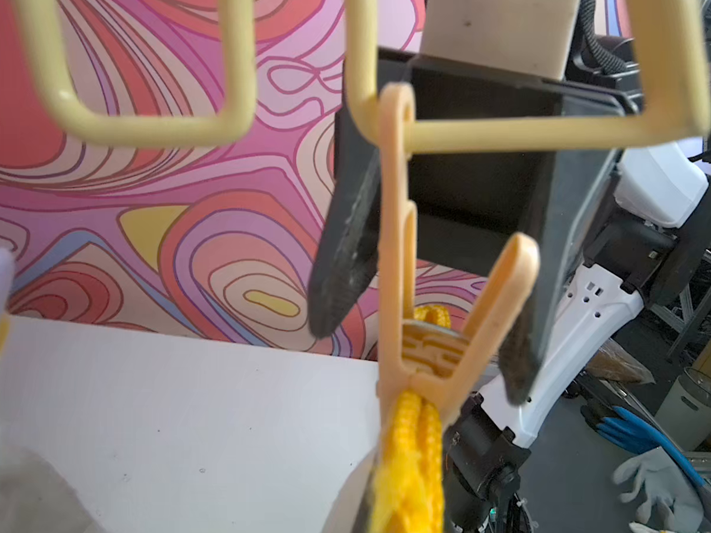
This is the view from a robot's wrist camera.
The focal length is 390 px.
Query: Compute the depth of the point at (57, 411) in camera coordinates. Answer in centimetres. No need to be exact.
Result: 49 cm
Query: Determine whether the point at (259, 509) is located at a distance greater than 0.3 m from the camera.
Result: yes
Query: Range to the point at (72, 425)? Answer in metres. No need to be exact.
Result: 0.48 m
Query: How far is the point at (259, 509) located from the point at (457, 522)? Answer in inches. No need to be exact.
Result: 9 in
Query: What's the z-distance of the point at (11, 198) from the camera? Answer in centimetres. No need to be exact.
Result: 58 cm
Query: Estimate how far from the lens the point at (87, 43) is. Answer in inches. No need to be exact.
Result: 20 in
